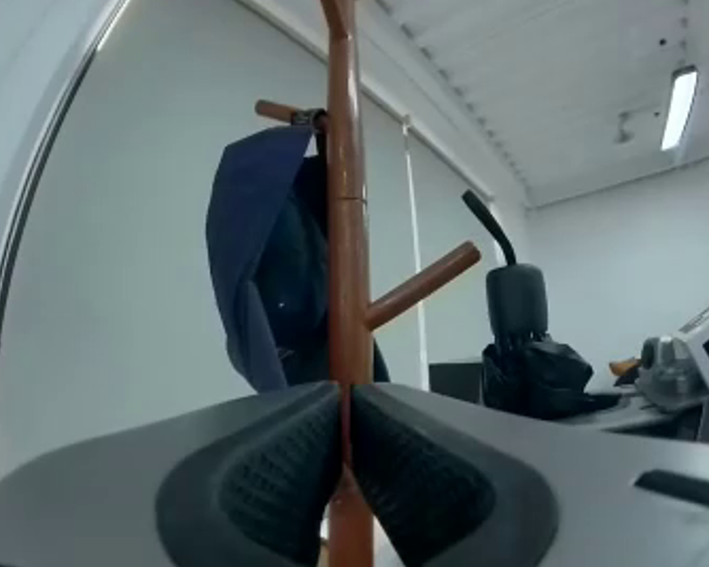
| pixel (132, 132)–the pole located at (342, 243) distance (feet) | 3 |
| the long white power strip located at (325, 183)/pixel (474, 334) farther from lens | Not in view |
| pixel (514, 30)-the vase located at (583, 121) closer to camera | Not in this picture |
